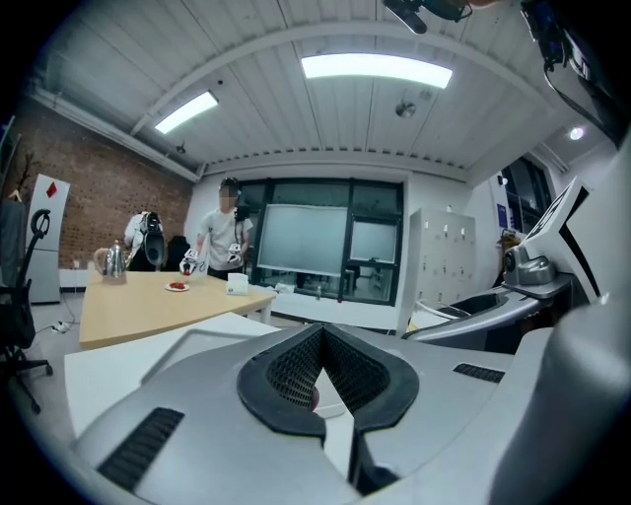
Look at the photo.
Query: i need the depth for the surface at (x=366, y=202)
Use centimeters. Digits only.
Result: 252.2
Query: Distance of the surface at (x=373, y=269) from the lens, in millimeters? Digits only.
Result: 2401
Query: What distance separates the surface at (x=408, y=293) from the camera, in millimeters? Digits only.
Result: 1756
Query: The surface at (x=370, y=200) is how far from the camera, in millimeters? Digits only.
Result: 2514
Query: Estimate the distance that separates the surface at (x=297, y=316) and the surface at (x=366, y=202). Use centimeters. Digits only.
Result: 226.0
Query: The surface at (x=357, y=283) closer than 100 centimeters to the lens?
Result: No
